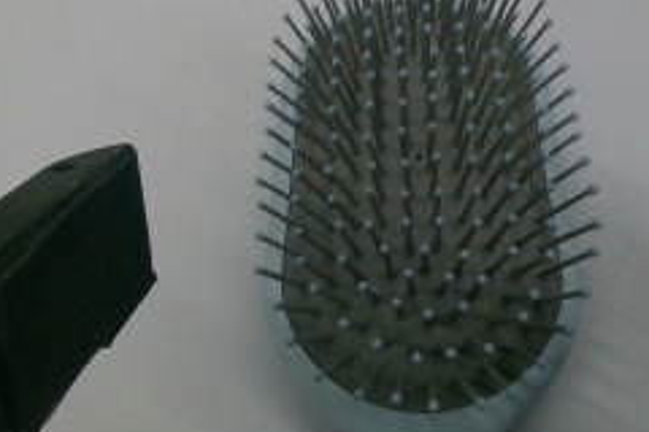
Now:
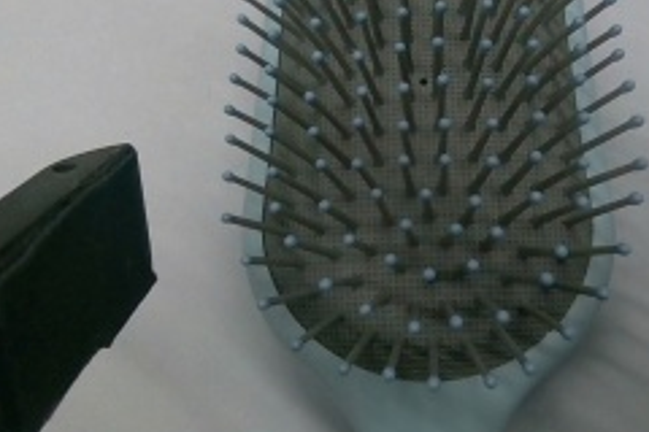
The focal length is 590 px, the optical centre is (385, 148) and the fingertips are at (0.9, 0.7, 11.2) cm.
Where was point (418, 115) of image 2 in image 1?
[415, 186]
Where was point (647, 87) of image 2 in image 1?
[604, 163]
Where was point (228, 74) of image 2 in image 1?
[256, 151]
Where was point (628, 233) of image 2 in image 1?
[594, 286]
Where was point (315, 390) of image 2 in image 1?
[326, 428]
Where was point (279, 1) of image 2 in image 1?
[300, 92]
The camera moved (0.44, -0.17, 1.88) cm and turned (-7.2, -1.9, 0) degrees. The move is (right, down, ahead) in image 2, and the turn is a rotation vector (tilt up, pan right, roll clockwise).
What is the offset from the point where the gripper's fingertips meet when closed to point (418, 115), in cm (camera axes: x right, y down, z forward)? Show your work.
Same point in image 1: (415, 186)
Lens distortion: small
Without the rotation = (415, 186) rotated by (7.2, 1.9, 0) degrees = (435, 112)
Disparity in x = 435 - 418 = 17 px
Pixels from centre = 435 - 385 = 50 px
Depth = (focal length · move right - pixels from centre · move ahead) / disparity = (590 · 0.44 - 50 · 1.88) / 17 = (259.6 - 94) / 17 = 165.6 / 17 = 9.7 cm
Right of the camera = (x - centre x) · depth / focal length = (418 - 385) · 9.7 / 590 = 0.5 cm
Down from the camera = (y - centre y) · depth / focal length = (115 - 148) · 9.7 / 590 = -0.5 cm
Offset = (right, down, depth) - fingertips = (0.5, -0.5, 9.7) - (0.9, 0.7, 11.2) = (-0.4, -1.2, -1.5) cm
Between the fingers? maybe
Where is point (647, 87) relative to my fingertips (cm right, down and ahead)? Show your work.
Same point in image 1: (604, 163)
Lens distortion: small, but the point shifts too little to triangulate reliably
Depth by eye ≈ 13.5 cm
Right of the camera = (x - centre x) · depth / focal length = (647 - 385) · 13.5 / 590 = 6.0 cm
Down from the camera = (y - centre y) · depth / focal length = (87 - 148) · 13.5 / 590 = -1.4 cm
Offset = (right, down, depth) - fingertips = (6.0, -1.4, 13.5) - (0.9, 0.7, 11.2) = (5.1, -2.1, 2.3) cm
Between the fingers? no
